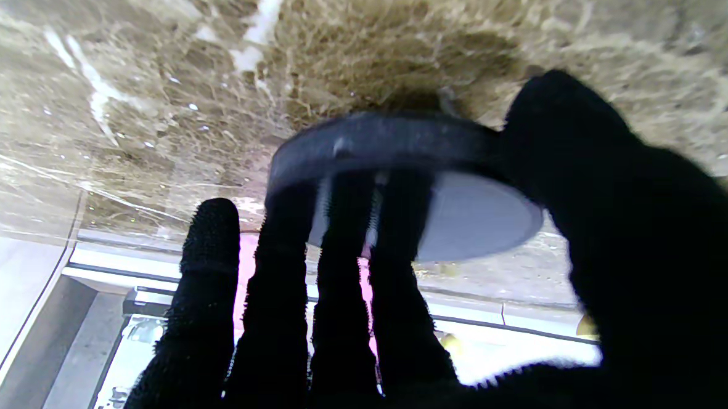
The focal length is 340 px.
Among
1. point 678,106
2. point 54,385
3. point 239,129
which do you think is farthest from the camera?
point 54,385

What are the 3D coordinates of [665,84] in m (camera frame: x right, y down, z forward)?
(0.085, -0.034, 0.098)

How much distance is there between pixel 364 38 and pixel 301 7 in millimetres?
18

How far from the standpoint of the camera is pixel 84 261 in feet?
1.53

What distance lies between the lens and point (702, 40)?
84mm

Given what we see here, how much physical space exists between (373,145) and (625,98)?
0.260 ft

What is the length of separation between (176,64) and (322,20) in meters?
0.05

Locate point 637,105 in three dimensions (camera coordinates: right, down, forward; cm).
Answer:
(8.4, -3.1, 10.7)

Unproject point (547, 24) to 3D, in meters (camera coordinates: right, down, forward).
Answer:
(0.044, -0.043, 0.083)

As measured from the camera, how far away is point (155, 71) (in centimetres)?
10.7

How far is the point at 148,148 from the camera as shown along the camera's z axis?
0.15m

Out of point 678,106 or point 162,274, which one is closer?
point 678,106

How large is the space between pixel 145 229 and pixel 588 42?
343 mm

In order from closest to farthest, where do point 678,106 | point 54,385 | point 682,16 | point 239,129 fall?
point 682,16 → point 678,106 → point 239,129 → point 54,385

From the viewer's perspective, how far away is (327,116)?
0.12m

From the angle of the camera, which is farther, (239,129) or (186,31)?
(239,129)

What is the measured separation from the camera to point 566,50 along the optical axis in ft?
0.29

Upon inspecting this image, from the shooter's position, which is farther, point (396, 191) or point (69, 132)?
point (69, 132)

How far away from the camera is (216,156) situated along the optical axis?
0.16 metres

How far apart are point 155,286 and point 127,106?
445 mm

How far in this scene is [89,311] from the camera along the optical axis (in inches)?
17.98

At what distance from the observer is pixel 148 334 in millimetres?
459

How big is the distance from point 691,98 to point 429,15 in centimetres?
8.3
